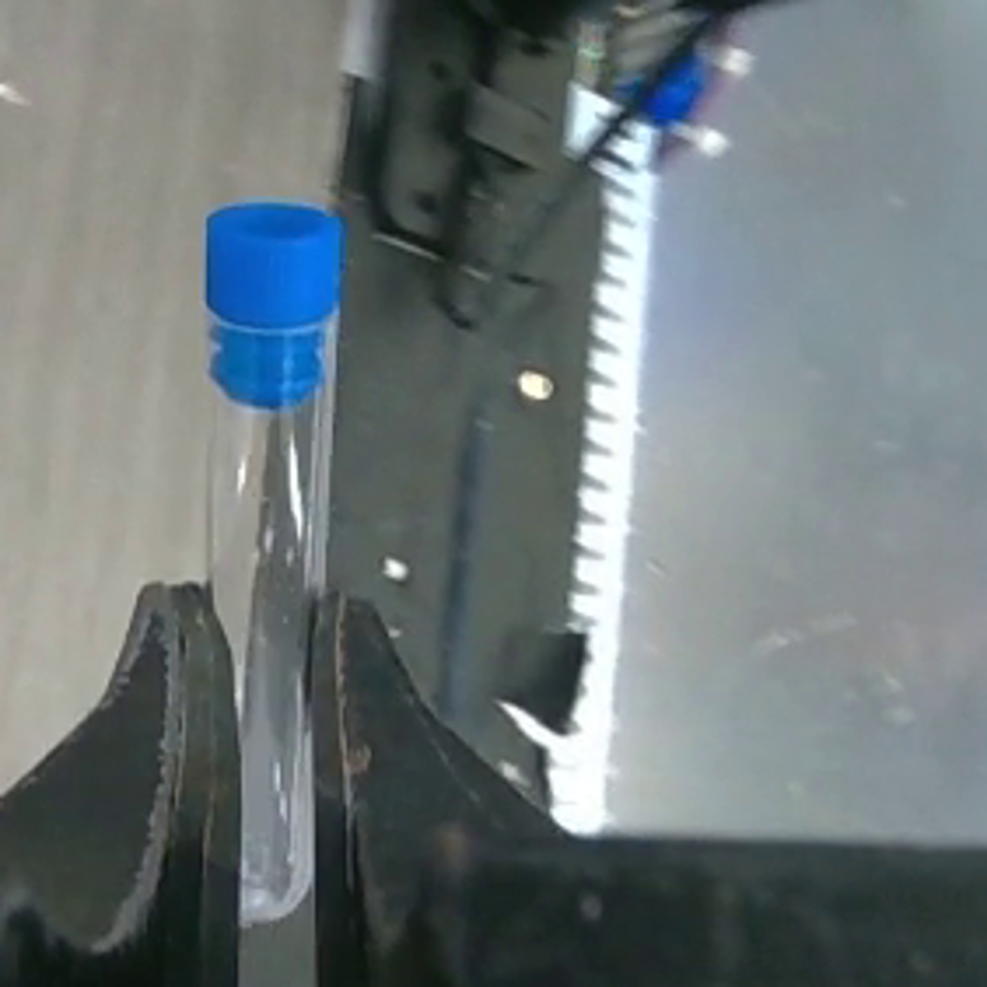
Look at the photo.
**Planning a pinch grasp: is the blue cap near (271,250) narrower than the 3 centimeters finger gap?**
Yes

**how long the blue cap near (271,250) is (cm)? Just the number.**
1.9

